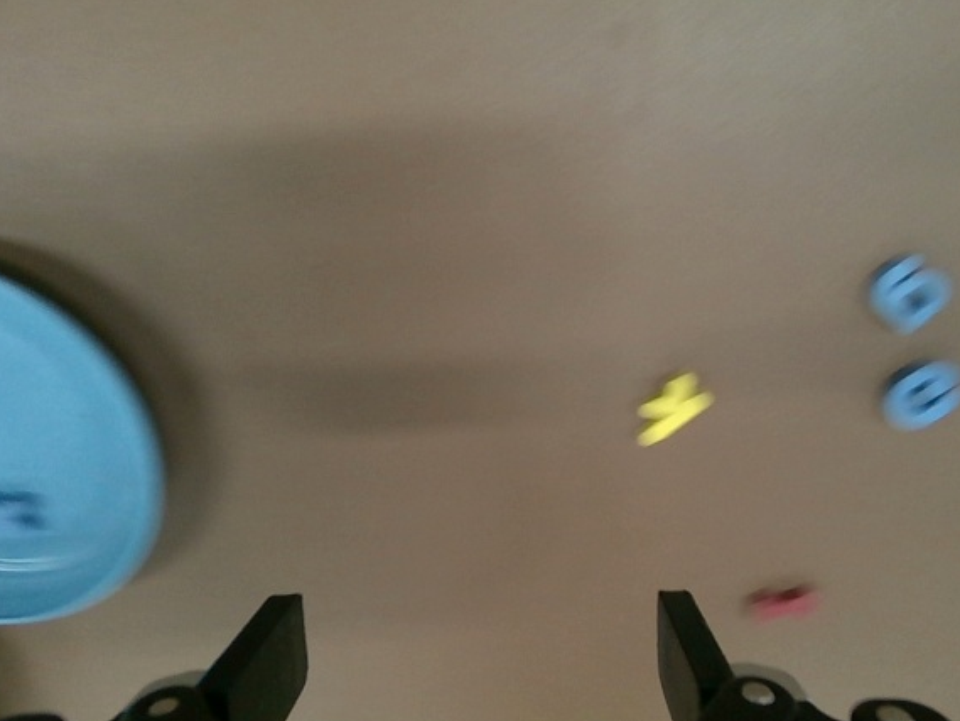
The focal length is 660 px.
Input: Relative to the hand, does the round shallow blue plate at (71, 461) fall on the left or right?
A) right
B) left
Output: B)
Input: Work out how far the round shallow blue plate is from the camera's viewpoint.
A) 1360mm
B) 327mm
C) 2771mm
D) 667mm
Output: B)
